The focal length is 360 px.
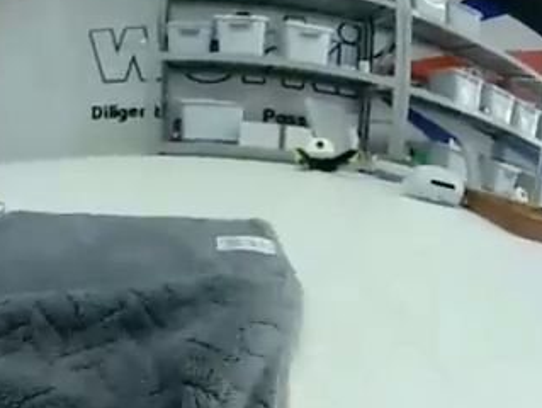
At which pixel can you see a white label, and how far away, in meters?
(245, 243), 0.314 meters

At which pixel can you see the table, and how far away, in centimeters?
(474, 359), 19.6 centimeters

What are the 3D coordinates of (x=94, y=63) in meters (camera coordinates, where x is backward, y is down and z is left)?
(-2.366, -1.145, 1.239)

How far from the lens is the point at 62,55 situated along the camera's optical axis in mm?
2279

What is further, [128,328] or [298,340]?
[298,340]

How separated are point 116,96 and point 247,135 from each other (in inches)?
42.26

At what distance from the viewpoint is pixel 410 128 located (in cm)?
285.8

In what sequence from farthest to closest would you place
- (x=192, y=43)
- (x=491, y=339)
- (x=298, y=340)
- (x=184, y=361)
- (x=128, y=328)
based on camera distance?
1. (x=192, y=43)
2. (x=491, y=339)
3. (x=298, y=340)
4. (x=128, y=328)
5. (x=184, y=361)

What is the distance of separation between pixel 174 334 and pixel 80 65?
2.812 m

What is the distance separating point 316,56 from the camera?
203.2 centimetres

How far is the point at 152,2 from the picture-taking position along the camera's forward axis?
7.679 ft

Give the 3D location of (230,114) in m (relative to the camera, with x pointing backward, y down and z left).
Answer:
(-2.261, -0.578, 0.237)

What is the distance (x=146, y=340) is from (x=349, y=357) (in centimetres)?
10.9

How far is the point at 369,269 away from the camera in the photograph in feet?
1.048

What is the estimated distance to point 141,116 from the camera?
2531 millimetres

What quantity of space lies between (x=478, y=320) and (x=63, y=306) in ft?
0.990

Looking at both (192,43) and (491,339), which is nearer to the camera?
(491,339)

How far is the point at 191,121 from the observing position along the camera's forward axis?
222.2 cm

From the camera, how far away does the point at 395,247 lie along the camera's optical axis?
0.402m
